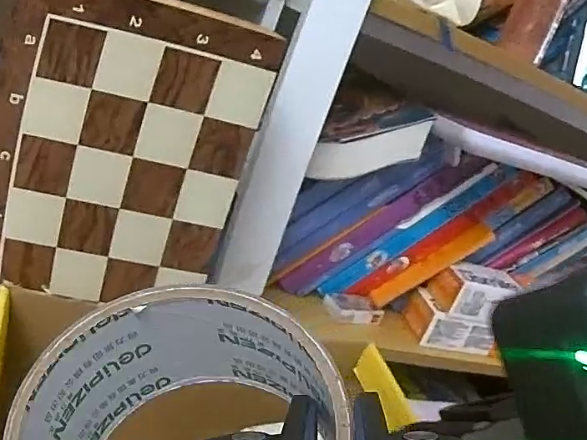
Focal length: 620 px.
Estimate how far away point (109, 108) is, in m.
0.296
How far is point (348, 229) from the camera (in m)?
0.592
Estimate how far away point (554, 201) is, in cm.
65.3
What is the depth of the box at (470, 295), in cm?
62.0
